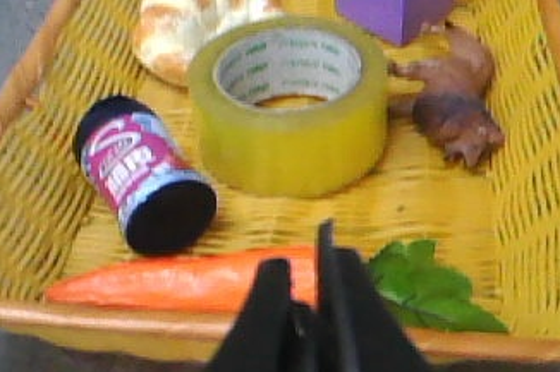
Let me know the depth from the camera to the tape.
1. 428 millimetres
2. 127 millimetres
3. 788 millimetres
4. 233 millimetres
1
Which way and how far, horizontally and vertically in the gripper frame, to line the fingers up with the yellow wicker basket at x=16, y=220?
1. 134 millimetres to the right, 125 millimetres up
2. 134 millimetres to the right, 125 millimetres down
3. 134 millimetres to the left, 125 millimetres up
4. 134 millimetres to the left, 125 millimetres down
4
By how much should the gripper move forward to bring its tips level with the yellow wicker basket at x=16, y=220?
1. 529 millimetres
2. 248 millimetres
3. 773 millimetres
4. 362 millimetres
2
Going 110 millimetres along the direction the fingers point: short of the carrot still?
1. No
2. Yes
2
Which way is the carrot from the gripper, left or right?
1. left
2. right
1
